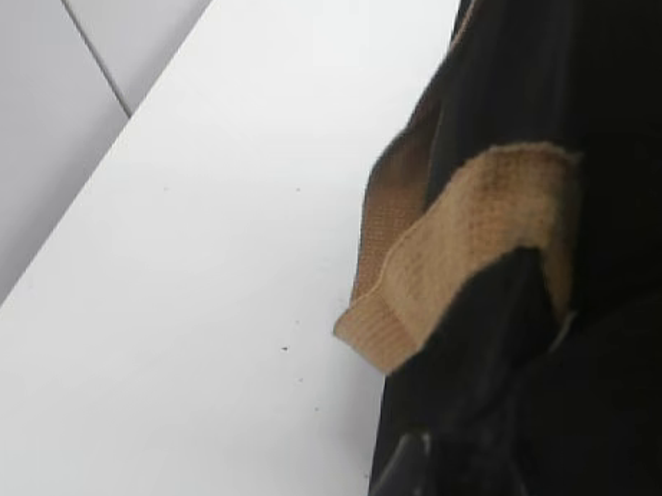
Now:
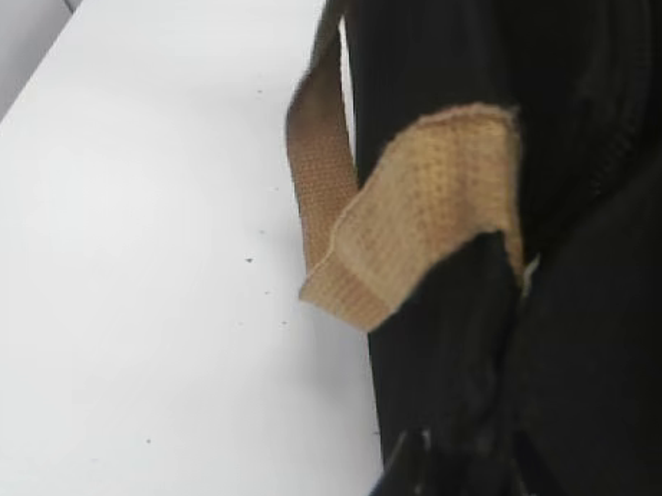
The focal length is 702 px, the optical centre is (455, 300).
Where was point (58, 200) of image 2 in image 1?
[112, 296]
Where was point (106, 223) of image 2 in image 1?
[155, 317]
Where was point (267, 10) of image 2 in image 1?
[306, 123]
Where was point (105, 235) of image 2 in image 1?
[153, 328]
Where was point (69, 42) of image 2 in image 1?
[128, 152]
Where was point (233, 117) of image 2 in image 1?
[272, 220]
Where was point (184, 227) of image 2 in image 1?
[224, 322]
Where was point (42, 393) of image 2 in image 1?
[89, 477]
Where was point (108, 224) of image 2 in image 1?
[156, 319]
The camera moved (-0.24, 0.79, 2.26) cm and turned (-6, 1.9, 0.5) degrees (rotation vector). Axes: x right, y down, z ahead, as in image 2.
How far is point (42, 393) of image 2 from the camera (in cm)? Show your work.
Match in image 1: (89, 477)
Lens distortion: small
Corrected for the turn = (89, 477) rotated by (6, -1.9, -0.5) degrees = (68, 406)
Parallax in x = 68 − 42 = 26 px
Pixels from centre = 68 − 455 = -387 px
Depth = (focal length × move right − pixels from centre × move ahead) ÷ parallax = (702 × (-0.24) − (-387) × 2.26) ÷ 26 = (-168.48 − (-874.62)) ÷ 26 = 706.14 ÷ 26 = 27.2 cm
